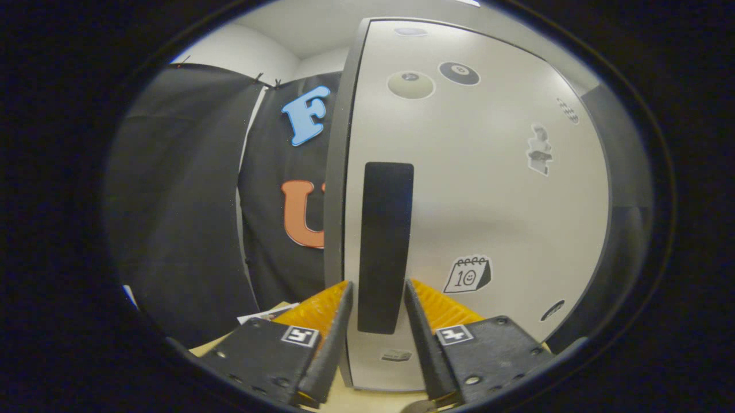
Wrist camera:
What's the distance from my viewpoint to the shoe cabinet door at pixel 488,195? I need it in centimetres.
13.2 centimetres

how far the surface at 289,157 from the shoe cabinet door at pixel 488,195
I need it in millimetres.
966 millimetres

